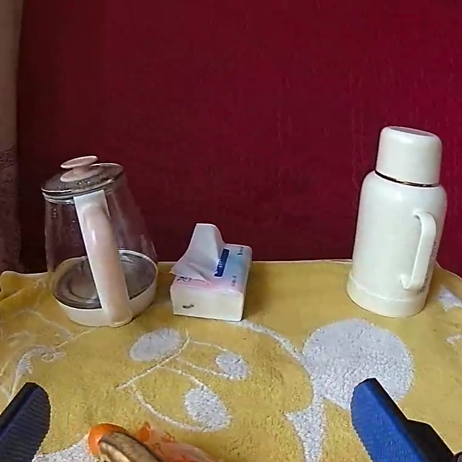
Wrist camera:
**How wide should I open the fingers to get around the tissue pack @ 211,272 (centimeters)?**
9.7 cm

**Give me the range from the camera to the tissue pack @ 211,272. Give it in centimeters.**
49.4 cm

